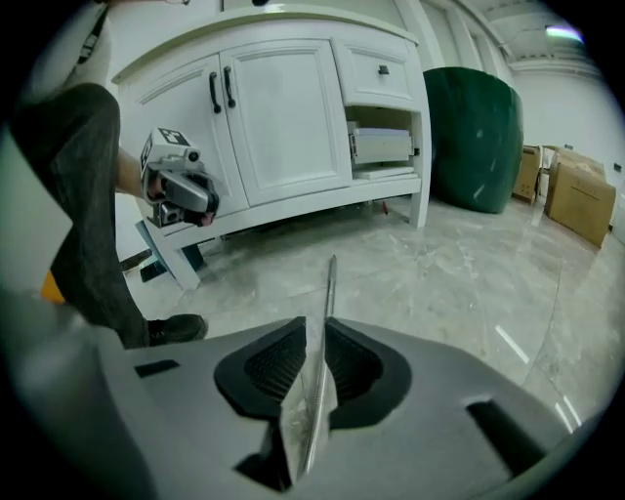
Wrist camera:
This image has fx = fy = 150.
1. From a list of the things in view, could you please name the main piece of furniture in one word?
Cabinet
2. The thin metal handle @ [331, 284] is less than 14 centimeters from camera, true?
no
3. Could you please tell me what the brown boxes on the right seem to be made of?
Cardboard
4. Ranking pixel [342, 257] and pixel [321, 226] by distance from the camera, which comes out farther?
In this photo, of pixel [342, 257] and pixel [321, 226], the more distant one is pixel [321, 226].
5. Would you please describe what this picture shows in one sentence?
A gripper holds a thin, shiny metal object in front of a white cabinet, with a person holding a device on the left and a large dark green container and brown boxes on the right.
